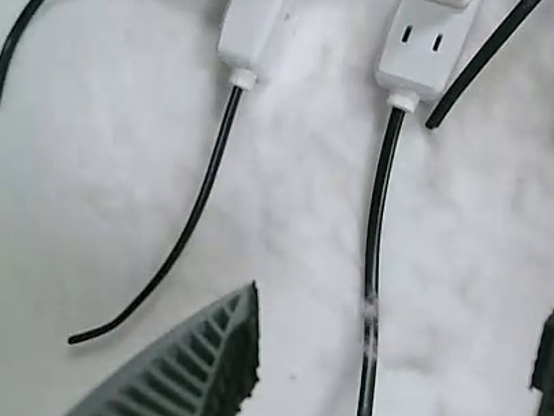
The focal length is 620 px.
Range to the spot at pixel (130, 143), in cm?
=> The camera is 25.2 centimetres from the spot at pixel (130, 143).
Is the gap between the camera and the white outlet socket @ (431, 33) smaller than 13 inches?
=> Yes
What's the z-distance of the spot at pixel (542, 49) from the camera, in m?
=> Approximately 0.222 metres.
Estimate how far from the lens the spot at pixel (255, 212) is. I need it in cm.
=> The depth is 23.9 centimetres.
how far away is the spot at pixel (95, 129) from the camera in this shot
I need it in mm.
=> Roughly 255 millimetres.
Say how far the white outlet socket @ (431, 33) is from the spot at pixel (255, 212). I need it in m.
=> The distance is about 0.092 metres.
